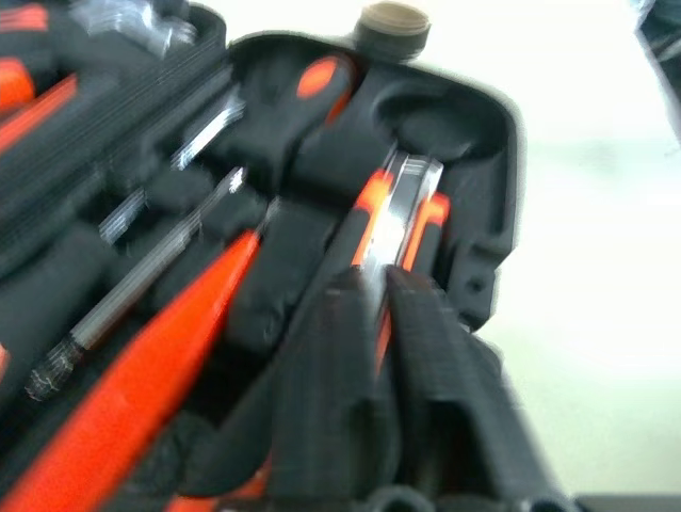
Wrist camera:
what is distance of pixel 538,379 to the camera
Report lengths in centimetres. 12.1 centimetres
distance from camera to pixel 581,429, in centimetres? 11.5 centimetres
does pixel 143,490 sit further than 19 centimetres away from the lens no
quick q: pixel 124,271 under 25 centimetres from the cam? yes
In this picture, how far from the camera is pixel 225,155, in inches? 5.9 inches
